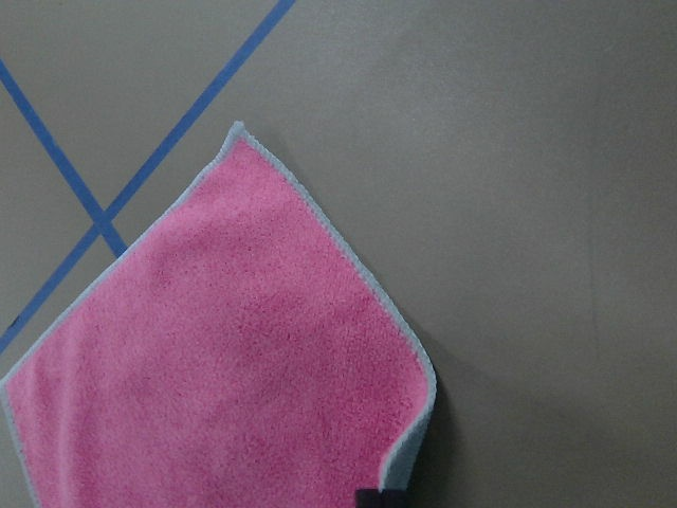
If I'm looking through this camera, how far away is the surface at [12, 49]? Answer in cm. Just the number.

39.9

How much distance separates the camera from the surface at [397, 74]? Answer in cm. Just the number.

25.0

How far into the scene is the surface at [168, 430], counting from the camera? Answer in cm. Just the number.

25.7

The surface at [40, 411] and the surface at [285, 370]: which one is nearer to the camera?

surface at [285, 370]

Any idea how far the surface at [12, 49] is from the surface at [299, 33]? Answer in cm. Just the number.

27.6

